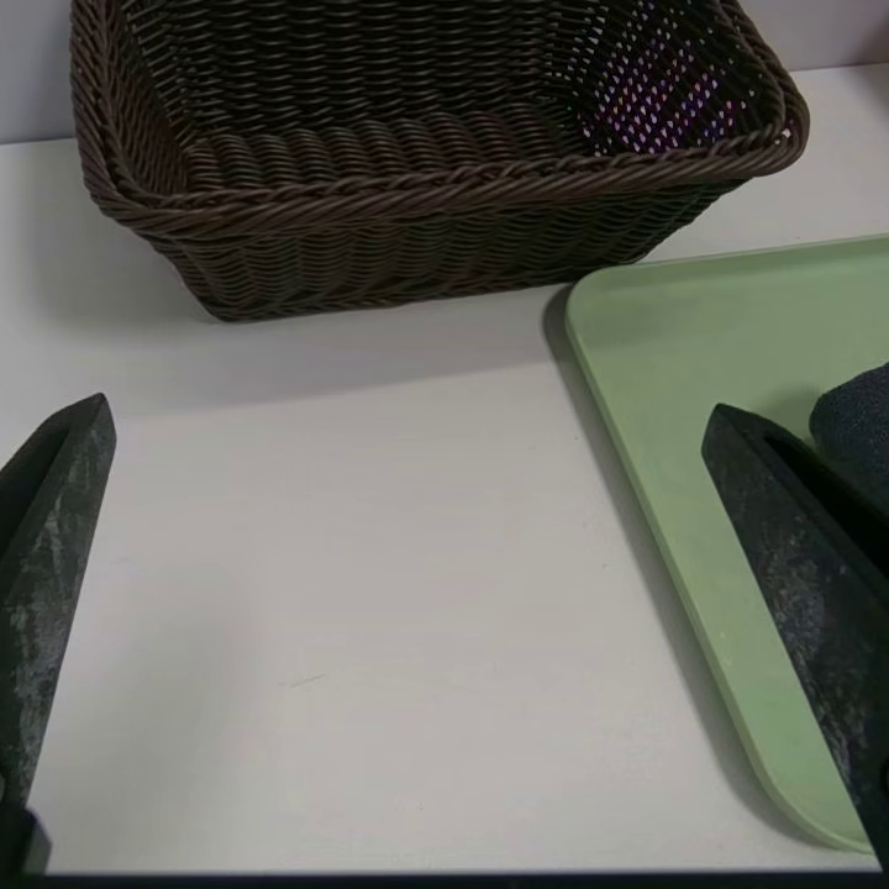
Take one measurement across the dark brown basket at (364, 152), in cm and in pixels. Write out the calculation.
True size: about 28.0 cm
Opposite edges: (83, 159), (794, 159)
Apparent size = 794 - 83 = 711 px
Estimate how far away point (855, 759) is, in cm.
8.8
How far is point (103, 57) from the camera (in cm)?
33.3
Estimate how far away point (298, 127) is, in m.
0.459
